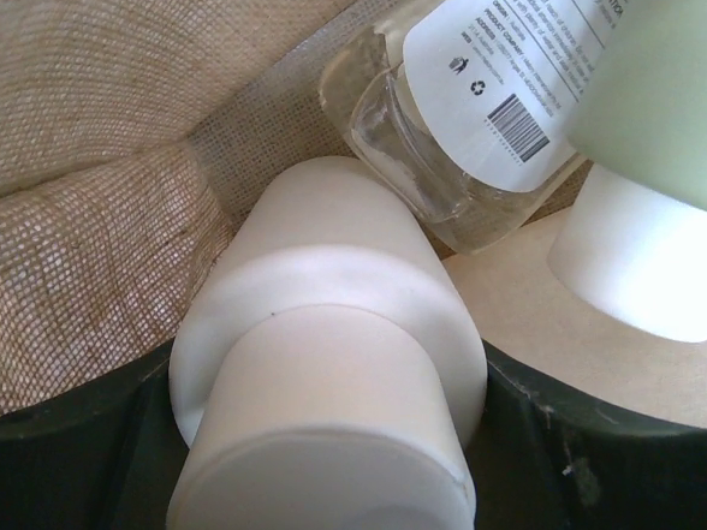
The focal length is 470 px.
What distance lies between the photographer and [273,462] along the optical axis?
0.214ft

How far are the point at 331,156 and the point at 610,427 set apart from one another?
154 millimetres

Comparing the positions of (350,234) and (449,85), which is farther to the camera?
(449,85)

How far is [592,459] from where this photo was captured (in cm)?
6.2

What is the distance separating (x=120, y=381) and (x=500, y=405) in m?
0.08

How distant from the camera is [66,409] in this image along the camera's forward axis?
7.8cm

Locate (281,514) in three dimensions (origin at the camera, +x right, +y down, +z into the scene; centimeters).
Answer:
(-1.0, 3.6, 6.7)

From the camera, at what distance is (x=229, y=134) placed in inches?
7.78

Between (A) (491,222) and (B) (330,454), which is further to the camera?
(A) (491,222)

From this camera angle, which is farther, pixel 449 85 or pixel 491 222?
pixel 491 222

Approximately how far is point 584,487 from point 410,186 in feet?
0.41

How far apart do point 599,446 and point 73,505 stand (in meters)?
0.07

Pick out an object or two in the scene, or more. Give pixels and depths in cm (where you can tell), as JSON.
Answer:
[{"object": "green bottle", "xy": [667, 66]}, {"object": "amber bottle", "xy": [463, 115]}, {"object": "cream round bottle", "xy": [325, 344], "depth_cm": 8.2}]

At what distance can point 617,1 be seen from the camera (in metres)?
0.14

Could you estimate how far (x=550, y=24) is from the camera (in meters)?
0.14

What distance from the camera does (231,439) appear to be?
0.215ft

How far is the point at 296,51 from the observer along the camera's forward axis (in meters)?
0.18

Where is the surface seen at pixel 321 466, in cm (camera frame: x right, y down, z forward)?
(-0.4, 2.9, 6.6)
